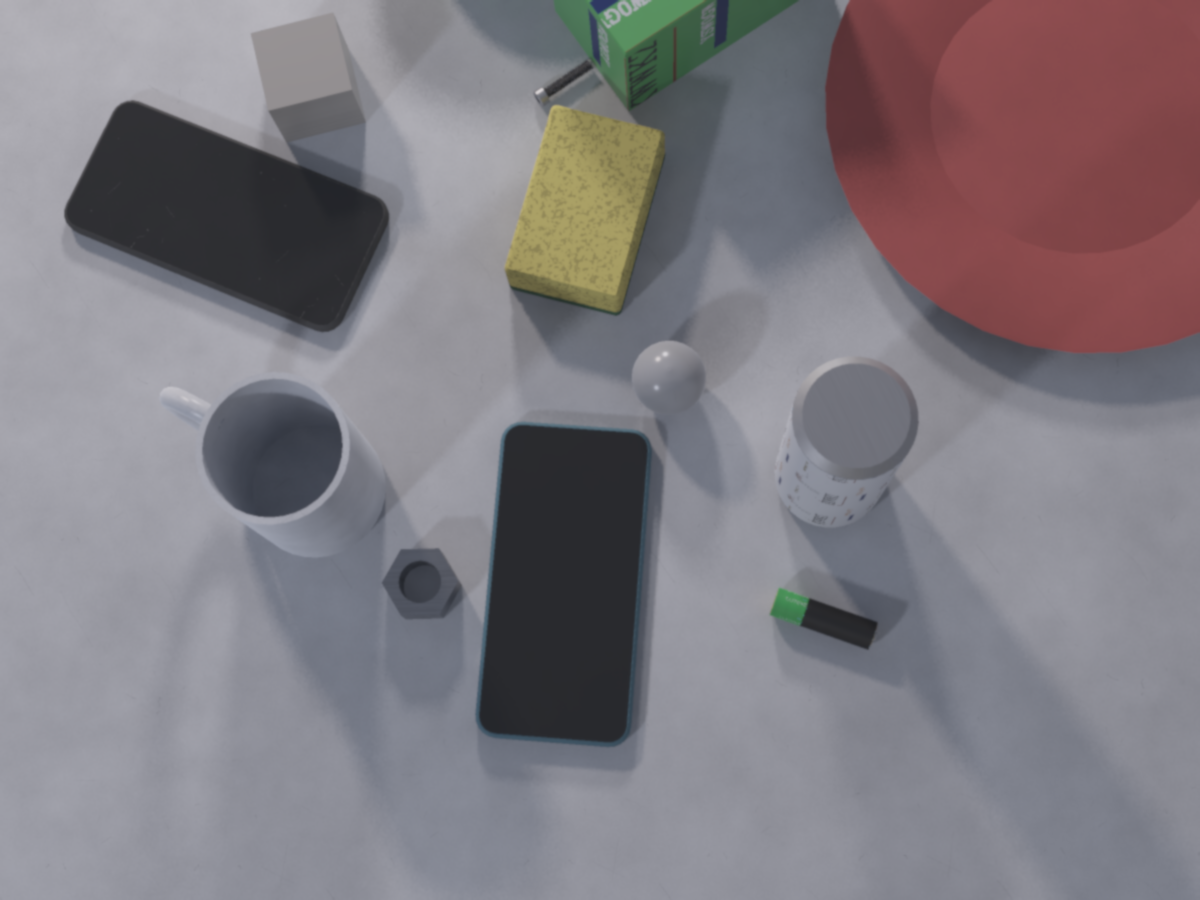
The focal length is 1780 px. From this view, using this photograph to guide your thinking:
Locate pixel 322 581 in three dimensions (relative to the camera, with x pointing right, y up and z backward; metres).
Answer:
(-0.136, -0.064, -0.872)

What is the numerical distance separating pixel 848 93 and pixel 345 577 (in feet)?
1.145

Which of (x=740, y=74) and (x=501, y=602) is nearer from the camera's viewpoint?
(x=501, y=602)

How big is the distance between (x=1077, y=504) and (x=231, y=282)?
433mm

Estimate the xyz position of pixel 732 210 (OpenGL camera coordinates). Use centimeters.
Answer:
(6.7, 12.1, -90.3)

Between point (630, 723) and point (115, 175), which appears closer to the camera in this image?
point (630, 723)

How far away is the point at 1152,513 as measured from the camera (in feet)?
2.832

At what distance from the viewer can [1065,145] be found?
0.898 m

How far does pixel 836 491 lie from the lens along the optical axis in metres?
0.771

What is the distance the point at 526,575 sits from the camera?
86.1 cm

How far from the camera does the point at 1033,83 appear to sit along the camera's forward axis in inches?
35.66

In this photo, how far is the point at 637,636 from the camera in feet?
2.802

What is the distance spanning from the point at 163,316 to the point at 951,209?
40.1 centimetres

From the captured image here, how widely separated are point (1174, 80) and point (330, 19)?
0.427 m

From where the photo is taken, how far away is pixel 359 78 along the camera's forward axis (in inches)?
36.41

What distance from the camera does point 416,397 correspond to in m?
0.889

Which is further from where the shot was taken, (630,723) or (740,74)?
(740,74)
